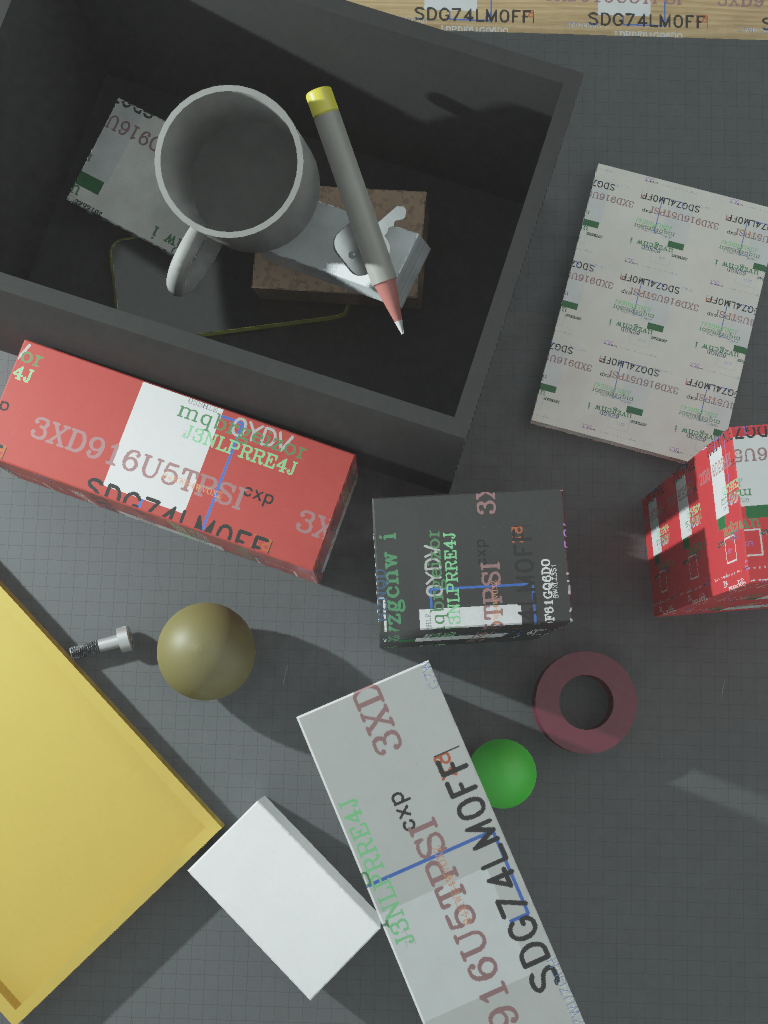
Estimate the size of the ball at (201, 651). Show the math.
Physical span ≈ 5.5 cm
Edges: (157, 651), (254, 651)
Span in the image = 254 − 157 = 97 px
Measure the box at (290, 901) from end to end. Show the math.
Physical span ≈ 9.6 cm
Edges: (225, 833), (347, 960)
Span in the image = √((347 − 225)² + (960 − 833)²) = 176 px
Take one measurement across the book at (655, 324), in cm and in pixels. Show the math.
Physical span ≈ 17.3 cm
Edges: (623, 447), (691, 187)
Span in the image = √((691 − 623)² + (447 − 187)²) = 269 px
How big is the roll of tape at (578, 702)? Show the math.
Physical span ≈ 6.1 cm
Edges: (532, 702), (636, 702)
Span in the image = 636 − 532 = 104 px
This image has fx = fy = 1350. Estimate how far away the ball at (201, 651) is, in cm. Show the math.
Distance from the camera = focal length × physical span ÷ span in the image = 1350 × 5.5 ÷ 97 = 76.5 cm
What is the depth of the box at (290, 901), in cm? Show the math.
Distance from the camera = focal length × physical span ÷ span in the image = 1350 × 9.6 ÷ 176 = 73.6 cm
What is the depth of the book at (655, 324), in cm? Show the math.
Distance from the camera = focal length × physical span ÷ span in the image = 1350 × 17.3 ÷ 269 = 86.8 cm
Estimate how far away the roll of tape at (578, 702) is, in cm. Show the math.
Distance from the camera = focal length × physical span ÷ span in the image = 1350 × 6.1 ÷ 104 = 79.2 cm
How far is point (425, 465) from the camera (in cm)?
76.1
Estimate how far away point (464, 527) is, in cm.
66.1
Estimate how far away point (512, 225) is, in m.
0.852
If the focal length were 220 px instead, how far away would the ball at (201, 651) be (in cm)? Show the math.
Distance from the camera = focal length × physical span ÷ span in the image = 220 × 5.5 ÷ 97 = 12.5 cm
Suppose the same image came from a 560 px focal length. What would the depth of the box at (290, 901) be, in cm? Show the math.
Distance from the camera = focal length × physical span ÷ span in the image = 560 × 9.6 ÷ 176 = 30.5 cm
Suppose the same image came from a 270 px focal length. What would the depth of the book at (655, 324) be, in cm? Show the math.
Distance from the camera = focal length × physical span ÷ span in the image = 270 × 17.3 ÷ 269 = 17.4 cm
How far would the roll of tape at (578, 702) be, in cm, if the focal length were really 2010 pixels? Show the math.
Distance from the camera = focal length × physical span ÷ span in the image = 2010 × 6.1 ÷ 104 = 117.9 cm
